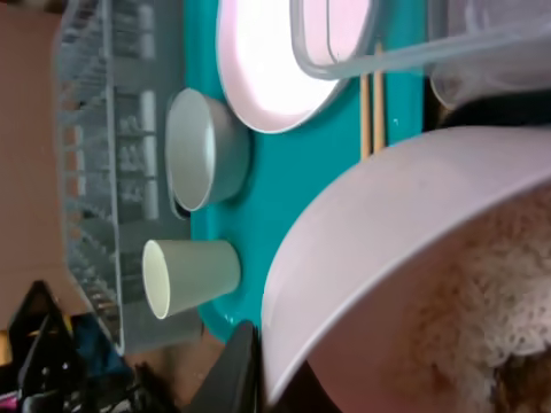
Point (242,223) has a depth from the camera of 383 mm.
From where the picture was taken, point (131,304) is about 435 mm away.
The z-distance from the camera to the plate at pixel (264,69) is 328 mm.
Point (359,109) has a depth from the camera of 252 mm.
